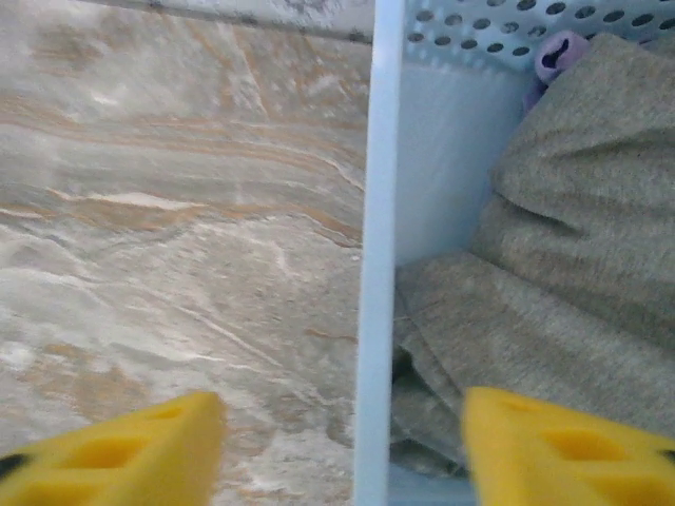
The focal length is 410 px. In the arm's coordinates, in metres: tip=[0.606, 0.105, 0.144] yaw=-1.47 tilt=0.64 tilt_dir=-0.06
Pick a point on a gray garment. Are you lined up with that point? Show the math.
Gray garment: pixel (570, 211)
Where the gripper would land if lowered straight down: (315, 366)
Error right in the picture ≈ 0.090 m
Error up in the picture ≈ 0.059 m
Picture right, in the arm's axes = (cos(yaw), sin(yaw)) = (cos(-1.47), sin(-1.47)) = (0.101, -0.995)
Picture up, in the arm's axes = (-sin(yaw), cos(yaw)) = (0.995, 0.101)
Move = error right · picture right + error up · picture up = 0.090 · (0.101, -0.995) + 0.059 · (0.995, 0.101) = (0.068, -0.084) m
New position = tip + move = (0.606, 0.105) + (0.068, -0.084) = (0.674, 0.021) m
Length of the move = √(0.068² + (-0.084)²) = 0.108 m
Lined up (within 0.02 m)? 0.108 ≥ 0.02, so no
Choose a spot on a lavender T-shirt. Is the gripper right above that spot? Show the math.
Lavender T-shirt: pixel (557, 53)
Where the gripper would land if lowered straight down: (315, 366)
Error right in the picture ≈ 0.114 m
Error up in the picture ≈ 0.146 m
Picture right, in the arm's axes = (cos(yaw), sin(yaw)) = (cos(-1.47), sin(-1.47)) = (0.101, -0.995)
Picture up, in the arm's axes = (-sin(yaw), cos(yaw)) = (0.995, 0.101)
Move = error right · picture right + error up · picture up = 0.114 · (0.101, -0.995) + 0.146 · (0.995, 0.101) = (0.157, -0.099) m
New position = tip + move = (0.606, 0.105) + (0.157, -0.099) = (0.763, 0.006) m
Length of the move = √(0.157² + (-0.099)²) = 0.186 m
Lined up (within 0.02 m)? 0.186 ≥ 0.02, so no
